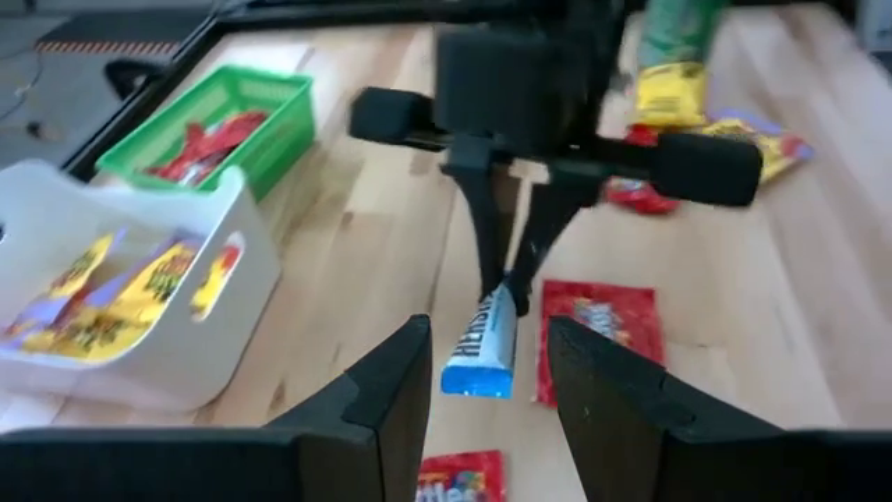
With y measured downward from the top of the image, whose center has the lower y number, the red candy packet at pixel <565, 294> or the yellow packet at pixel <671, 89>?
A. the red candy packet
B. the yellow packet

B. the yellow packet

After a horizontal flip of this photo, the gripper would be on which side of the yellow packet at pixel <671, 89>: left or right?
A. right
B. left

A. right

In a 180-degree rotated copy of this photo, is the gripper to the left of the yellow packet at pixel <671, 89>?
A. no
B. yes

A. no

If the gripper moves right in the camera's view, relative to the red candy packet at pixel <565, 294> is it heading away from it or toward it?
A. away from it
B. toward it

B. toward it

